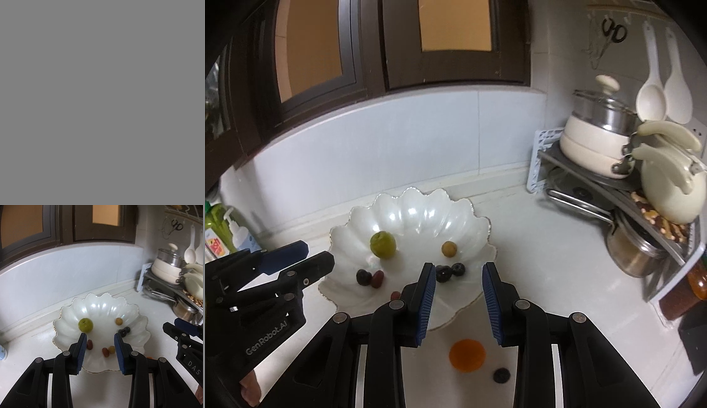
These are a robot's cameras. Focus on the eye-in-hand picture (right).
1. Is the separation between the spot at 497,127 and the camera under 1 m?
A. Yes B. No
A. Yes
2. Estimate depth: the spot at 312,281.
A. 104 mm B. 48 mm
A. 104 mm
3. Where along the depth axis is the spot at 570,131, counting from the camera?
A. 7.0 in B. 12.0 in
B. 12.0 in
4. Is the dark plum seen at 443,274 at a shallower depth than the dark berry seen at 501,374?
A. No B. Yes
A. No
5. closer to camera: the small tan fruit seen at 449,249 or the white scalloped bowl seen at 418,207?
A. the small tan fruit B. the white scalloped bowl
A. the small tan fruit
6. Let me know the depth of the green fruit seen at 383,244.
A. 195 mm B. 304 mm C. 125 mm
B. 304 mm
